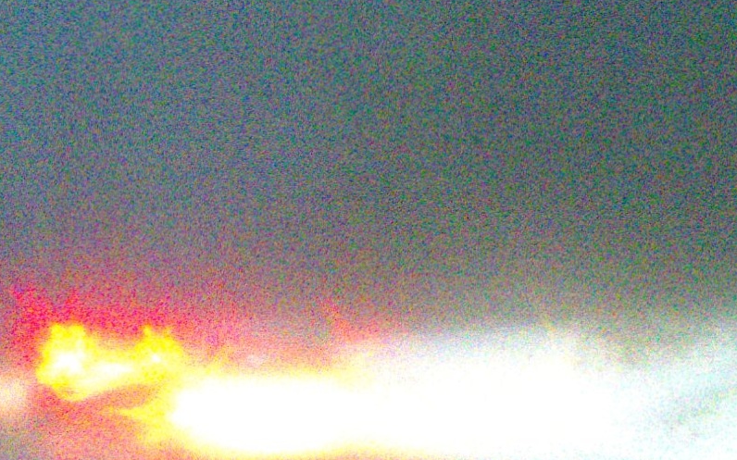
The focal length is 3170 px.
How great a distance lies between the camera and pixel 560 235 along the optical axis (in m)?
48.6

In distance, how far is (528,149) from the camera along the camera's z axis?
53.3m

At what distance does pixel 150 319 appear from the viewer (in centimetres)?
4494

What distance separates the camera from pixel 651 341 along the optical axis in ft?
147

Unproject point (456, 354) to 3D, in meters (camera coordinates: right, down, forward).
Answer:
(1.33, 1.86, 47.54)

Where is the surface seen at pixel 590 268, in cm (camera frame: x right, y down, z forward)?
(333, 58, 4760)

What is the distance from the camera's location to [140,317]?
45195mm

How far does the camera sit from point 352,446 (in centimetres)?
2729

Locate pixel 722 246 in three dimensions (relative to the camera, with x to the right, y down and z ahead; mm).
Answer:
(5134, 242, 45860)

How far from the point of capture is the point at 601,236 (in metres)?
48.4

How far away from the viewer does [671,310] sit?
148 ft

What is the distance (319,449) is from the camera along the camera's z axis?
27.2m
